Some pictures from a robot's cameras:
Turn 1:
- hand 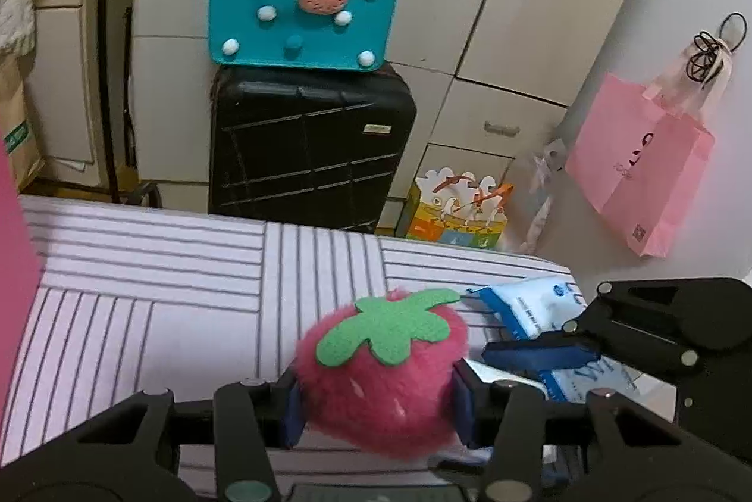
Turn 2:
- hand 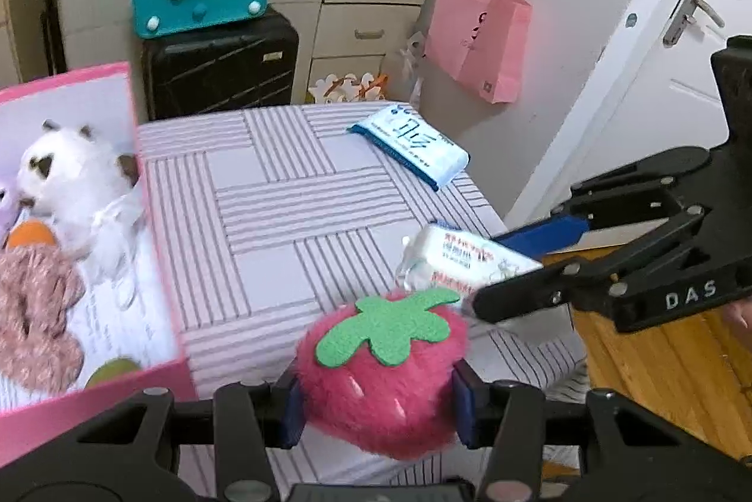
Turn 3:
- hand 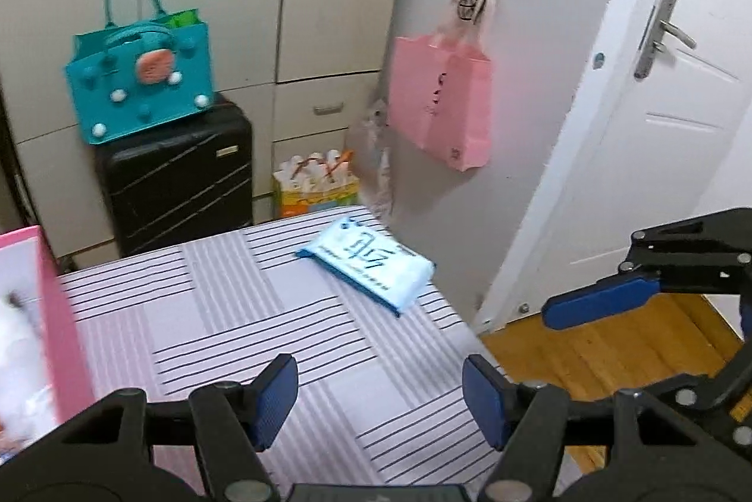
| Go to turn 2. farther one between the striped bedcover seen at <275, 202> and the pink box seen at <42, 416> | the striped bedcover |
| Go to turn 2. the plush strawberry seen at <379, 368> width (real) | 4.5 centimetres |
